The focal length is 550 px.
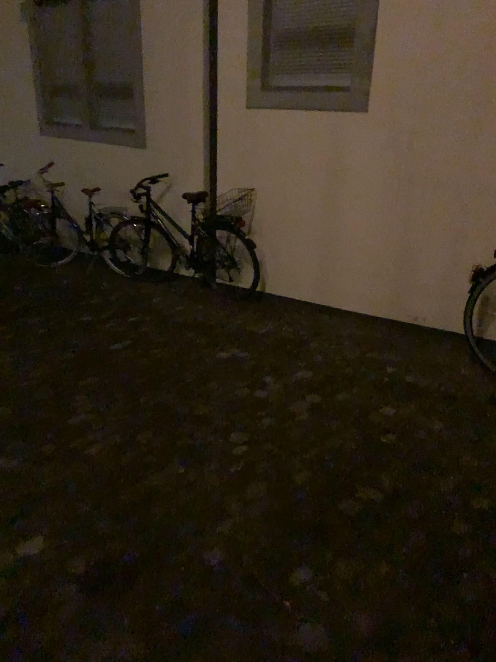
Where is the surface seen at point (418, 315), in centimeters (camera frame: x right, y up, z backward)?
(120, 6, -382)

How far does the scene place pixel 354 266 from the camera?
4059 millimetres

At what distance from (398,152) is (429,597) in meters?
2.76

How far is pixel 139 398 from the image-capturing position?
9.98ft

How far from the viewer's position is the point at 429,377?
319 centimetres

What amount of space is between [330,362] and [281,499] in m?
1.42

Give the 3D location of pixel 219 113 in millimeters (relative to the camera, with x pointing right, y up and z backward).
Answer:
(-229, 1755, -4570)

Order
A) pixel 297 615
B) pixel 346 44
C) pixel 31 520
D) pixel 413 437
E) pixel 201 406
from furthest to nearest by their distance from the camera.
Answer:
pixel 346 44
pixel 201 406
pixel 413 437
pixel 31 520
pixel 297 615

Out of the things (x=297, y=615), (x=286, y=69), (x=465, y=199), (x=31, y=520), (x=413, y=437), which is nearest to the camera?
(x=297, y=615)

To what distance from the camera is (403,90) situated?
345cm

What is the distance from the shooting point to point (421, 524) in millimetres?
2010

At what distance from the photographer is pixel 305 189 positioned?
4.17m

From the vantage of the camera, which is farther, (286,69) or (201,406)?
(286,69)

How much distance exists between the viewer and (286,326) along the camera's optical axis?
410cm

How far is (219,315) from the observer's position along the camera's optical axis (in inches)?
173

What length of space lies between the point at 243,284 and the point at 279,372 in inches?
57.0

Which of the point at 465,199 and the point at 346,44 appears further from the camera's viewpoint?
the point at 346,44

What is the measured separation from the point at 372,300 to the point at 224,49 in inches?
92.1

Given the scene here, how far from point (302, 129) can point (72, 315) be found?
91.8 inches

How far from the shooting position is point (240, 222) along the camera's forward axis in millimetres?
4672

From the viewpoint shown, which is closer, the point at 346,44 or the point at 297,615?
the point at 297,615

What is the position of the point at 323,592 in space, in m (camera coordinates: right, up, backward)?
(0.24, -0.84, -1.72)

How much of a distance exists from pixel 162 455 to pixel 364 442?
94 centimetres
